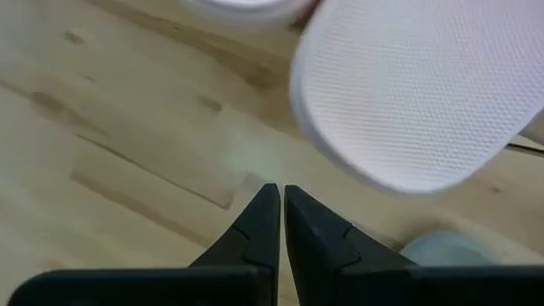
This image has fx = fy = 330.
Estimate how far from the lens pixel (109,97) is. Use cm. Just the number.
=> 29.3
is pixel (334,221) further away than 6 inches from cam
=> no
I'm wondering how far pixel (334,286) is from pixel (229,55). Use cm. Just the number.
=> 24.5
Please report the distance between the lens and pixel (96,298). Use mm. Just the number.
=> 35
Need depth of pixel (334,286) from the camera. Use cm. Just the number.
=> 6.5
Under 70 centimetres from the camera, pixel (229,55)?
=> yes
